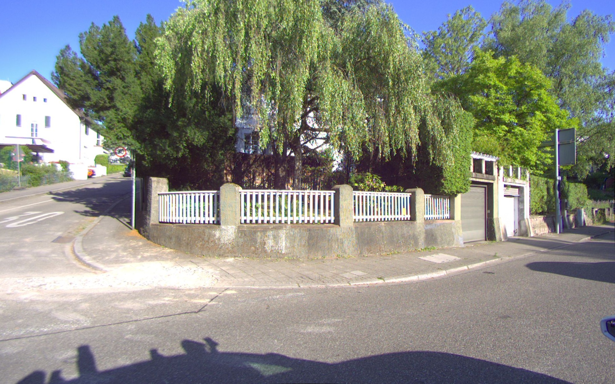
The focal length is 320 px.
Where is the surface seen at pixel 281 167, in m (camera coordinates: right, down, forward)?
(-1.44, -1.33, 16.04)

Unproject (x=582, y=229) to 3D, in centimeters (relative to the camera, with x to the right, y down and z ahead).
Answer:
(1577, 195, 1824)

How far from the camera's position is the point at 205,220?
8.25 m

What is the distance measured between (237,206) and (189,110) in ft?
13.2

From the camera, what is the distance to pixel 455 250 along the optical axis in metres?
9.41

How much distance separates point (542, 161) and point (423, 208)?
12.0 m

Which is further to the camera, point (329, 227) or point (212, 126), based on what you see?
point (212, 126)

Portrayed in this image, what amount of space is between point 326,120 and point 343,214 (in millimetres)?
2344

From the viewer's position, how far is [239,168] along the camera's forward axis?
18.0 metres

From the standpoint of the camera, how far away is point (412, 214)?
32.2 feet

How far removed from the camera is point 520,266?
7484 mm

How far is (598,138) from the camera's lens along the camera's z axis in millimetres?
21634

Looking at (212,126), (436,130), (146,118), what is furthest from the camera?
(212,126)

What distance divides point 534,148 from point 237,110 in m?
18.4

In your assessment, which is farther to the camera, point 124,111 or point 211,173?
point 211,173

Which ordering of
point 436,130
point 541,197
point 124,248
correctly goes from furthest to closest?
point 541,197
point 436,130
point 124,248

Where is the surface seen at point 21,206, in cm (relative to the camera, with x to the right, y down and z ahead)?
(-1250, 52, 1368)

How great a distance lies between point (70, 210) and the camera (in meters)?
13.4

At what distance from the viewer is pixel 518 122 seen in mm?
20950

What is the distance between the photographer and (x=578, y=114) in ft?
67.0

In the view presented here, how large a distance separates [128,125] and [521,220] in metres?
17.6

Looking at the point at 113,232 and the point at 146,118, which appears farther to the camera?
the point at 146,118

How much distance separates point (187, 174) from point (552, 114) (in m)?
20.7
